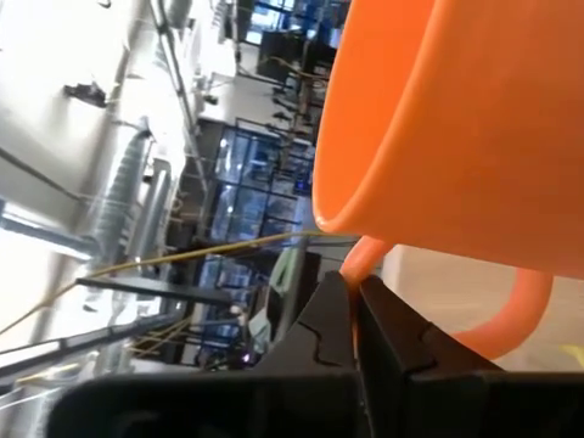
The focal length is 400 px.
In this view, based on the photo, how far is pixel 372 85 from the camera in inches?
5.39

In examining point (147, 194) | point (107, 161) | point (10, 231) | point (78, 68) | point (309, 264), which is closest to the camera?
point (309, 264)

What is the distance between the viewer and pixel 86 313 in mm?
4219

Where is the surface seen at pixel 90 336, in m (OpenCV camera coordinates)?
(-1.916, 1.126, 3.903)

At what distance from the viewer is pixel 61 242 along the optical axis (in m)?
3.845

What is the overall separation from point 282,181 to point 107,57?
239.3cm

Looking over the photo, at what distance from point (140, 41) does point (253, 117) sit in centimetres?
151.5

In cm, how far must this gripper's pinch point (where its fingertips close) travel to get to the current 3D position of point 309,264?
97.5

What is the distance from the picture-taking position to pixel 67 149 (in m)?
4.062

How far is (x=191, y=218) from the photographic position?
5.264m

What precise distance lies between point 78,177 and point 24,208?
0.763 m

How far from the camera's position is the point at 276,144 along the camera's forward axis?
17.177ft

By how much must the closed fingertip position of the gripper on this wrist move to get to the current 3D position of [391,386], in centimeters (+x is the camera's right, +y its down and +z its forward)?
(-0.1, 1.1, -3.7)

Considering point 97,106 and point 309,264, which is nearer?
point 309,264

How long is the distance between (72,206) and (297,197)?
2.578m

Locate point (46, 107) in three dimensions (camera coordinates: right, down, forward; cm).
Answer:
(-217.4, -99.2, 367.4)

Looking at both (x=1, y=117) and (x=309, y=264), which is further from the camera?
(x=1, y=117)

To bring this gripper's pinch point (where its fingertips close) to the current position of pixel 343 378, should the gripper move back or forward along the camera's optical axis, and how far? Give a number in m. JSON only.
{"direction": "back", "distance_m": 0.072}

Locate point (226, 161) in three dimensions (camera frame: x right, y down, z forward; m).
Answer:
(-0.839, -0.757, 5.272)

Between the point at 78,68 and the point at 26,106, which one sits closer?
the point at 26,106

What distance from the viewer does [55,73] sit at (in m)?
3.691

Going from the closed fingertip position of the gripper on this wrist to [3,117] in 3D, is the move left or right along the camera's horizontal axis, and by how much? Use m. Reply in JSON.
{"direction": "left", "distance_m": 2.223}

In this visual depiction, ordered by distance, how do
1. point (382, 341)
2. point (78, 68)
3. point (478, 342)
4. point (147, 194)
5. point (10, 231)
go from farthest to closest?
point (147, 194)
point (78, 68)
point (10, 231)
point (478, 342)
point (382, 341)

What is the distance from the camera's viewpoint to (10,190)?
341.5 centimetres

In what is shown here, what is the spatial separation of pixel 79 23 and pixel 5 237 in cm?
210.4

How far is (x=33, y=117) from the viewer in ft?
11.549

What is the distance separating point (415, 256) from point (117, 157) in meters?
4.778
